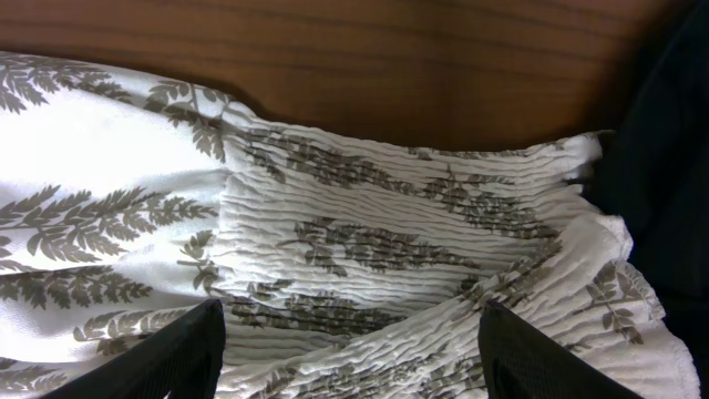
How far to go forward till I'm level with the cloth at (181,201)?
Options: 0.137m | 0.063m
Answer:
0.063m
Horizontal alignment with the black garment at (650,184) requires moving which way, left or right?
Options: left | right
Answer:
right
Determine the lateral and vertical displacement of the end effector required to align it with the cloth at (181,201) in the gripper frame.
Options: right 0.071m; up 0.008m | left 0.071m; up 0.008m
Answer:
left 0.071m; up 0.008m
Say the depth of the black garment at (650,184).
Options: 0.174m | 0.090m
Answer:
0.174m
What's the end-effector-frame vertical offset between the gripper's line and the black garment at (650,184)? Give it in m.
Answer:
up 0.005m
